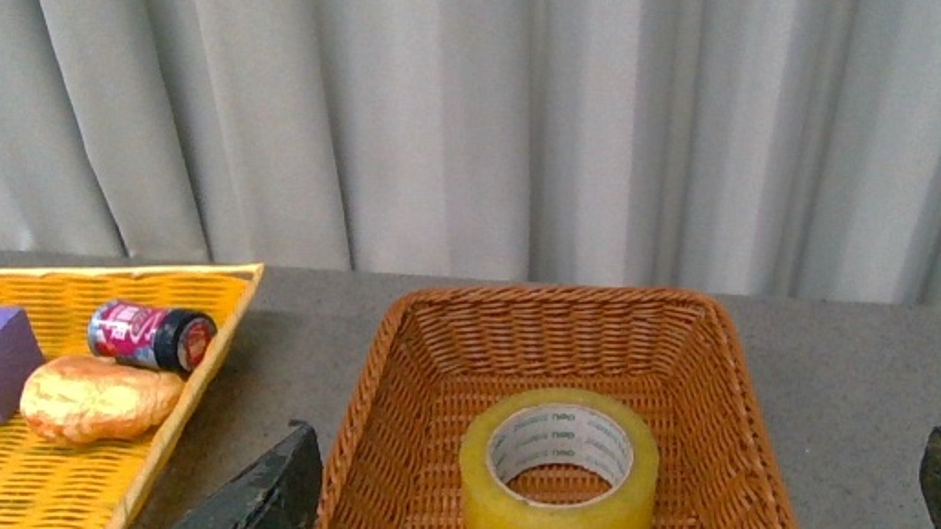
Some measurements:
Query: Is the separation between the roll near <559, 489> and the tool tip below 200 mm? Return a boolean.
Result: false
